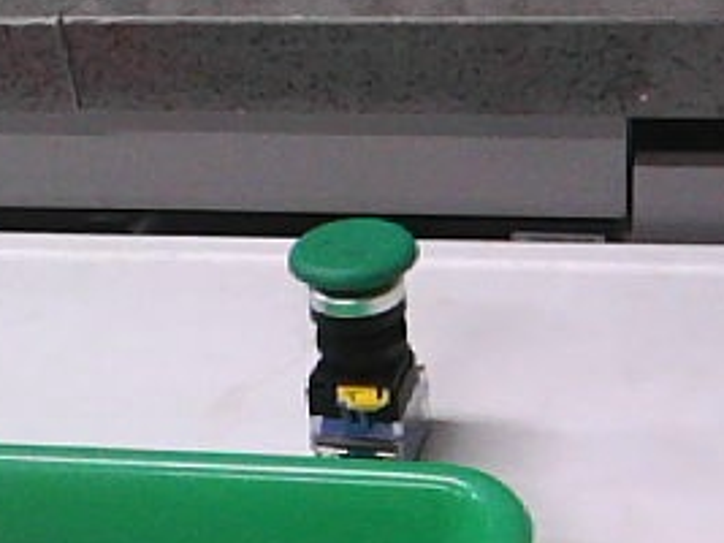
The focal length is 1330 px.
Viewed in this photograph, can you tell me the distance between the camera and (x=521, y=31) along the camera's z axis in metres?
0.500

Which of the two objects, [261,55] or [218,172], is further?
[218,172]

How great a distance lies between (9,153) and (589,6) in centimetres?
25.8

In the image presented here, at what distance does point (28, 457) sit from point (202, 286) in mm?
156

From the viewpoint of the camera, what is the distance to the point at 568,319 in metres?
0.494

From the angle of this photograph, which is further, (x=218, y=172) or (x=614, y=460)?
(x=218, y=172)

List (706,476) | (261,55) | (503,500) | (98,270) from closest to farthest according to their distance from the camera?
(503,500) → (706,476) → (261,55) → (98,270)

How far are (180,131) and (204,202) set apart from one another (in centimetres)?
3.6

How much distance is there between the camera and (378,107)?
529 mm

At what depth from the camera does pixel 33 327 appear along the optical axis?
1.742ft

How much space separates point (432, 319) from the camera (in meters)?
0.505

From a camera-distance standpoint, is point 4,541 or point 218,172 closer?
point 4,541

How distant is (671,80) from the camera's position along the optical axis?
49.5cm

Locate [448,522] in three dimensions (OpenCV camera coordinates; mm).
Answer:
(24, 70, 371)

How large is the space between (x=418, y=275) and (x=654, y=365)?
4.48 inches

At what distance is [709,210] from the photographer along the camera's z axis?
21.11 inches

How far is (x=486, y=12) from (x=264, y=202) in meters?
0.133

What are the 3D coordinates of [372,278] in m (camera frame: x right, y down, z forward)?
(0.003, 0.002, 0.383)

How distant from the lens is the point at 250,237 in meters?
0.593

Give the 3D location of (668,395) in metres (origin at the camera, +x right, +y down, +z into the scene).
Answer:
(0.104, 0.042, 0.445)

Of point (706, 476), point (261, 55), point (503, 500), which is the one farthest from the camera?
point (261, 55)

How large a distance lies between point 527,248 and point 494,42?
90 millimetres

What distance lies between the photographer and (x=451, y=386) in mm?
463
